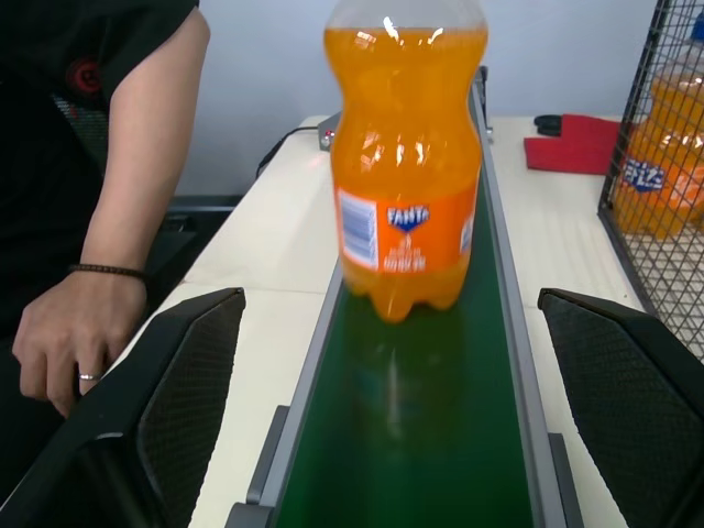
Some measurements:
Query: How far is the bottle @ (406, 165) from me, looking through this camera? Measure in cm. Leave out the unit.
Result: 16.1
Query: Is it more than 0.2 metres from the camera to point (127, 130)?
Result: yes
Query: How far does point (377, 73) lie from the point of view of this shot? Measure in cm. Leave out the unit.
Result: 15.1
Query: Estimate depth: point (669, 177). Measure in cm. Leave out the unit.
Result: 30.9
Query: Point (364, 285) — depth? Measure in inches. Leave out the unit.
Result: 7.7
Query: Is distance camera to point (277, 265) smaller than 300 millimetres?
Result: no
